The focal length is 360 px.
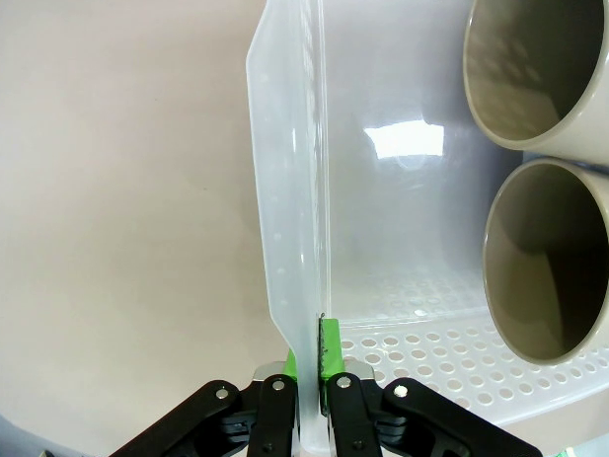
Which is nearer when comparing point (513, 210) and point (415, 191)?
point (513, 210)

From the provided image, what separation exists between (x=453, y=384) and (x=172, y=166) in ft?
0.595

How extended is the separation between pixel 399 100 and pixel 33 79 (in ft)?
0.692

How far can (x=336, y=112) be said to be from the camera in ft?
0.538

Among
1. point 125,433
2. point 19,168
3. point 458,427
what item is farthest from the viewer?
point 125,433

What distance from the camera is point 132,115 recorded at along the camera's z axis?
0.166 m

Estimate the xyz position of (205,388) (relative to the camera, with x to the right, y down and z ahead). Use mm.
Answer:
(-29, 47, 95)

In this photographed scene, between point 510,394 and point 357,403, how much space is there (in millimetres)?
113

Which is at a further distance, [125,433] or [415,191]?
[125,433]

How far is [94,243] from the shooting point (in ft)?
0.645

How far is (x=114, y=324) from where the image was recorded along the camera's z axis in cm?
22.0

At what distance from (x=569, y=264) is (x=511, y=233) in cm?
4.4

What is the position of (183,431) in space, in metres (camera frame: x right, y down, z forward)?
(-0.031, 0.052, 0.078)

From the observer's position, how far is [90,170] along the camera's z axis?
17.9cm

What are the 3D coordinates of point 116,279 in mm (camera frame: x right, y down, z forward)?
(-120, 32, 205)

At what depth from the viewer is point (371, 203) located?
17.8 cm

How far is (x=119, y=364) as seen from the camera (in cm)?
23.5

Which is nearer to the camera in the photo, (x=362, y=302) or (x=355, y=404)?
(x=355, y=404)

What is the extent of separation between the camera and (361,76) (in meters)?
0.157

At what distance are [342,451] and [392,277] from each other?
0.430 ft

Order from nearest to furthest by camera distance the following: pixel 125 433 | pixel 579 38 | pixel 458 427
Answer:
pixel 458 427, pixel 579 38, pixel 125 433

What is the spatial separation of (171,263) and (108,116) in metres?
0.091

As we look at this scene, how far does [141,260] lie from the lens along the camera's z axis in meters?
0.199
